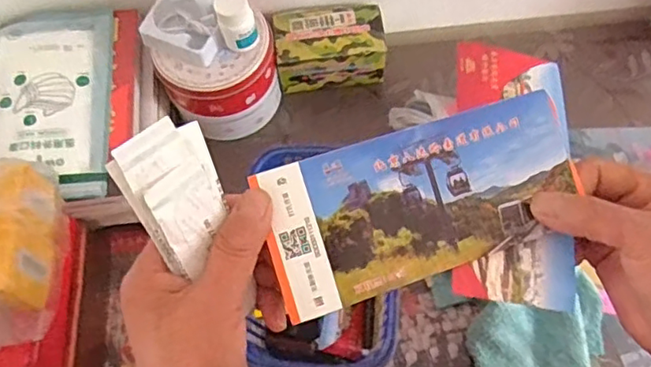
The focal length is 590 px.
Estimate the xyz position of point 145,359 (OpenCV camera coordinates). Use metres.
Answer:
(-0.081, 0.079, 0.264)

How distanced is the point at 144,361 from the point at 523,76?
28.0cm

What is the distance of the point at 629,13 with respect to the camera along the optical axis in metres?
0.779

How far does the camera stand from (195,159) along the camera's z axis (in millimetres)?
274

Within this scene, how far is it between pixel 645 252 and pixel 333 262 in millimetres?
158

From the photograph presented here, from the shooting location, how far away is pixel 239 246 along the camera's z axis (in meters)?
0.274

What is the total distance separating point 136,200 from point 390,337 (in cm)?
33.4

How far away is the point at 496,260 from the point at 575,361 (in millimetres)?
356

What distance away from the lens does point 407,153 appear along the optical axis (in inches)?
12.06

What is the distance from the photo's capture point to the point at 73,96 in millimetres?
631

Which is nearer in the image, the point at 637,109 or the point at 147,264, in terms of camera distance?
the point at 147,264

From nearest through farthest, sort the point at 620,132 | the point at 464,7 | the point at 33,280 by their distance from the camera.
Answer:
1. the point at 33,280
2. the point at 620,132
3. the point at 464,7

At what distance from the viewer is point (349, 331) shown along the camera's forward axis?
0.594 metres

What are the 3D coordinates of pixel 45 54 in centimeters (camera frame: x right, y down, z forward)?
(-30.8, -14.1, 64.7)

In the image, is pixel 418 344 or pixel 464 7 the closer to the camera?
pixel 418 344

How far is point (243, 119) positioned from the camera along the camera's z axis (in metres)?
0.700

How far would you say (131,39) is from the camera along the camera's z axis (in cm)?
66.1

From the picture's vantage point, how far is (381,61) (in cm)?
71.2

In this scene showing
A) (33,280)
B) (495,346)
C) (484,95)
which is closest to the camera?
(484,95)

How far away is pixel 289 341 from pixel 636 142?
484mm

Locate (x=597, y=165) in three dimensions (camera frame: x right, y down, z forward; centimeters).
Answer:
(15.2, -1.0, 32.6)

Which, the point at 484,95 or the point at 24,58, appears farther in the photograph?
the point at 24,58
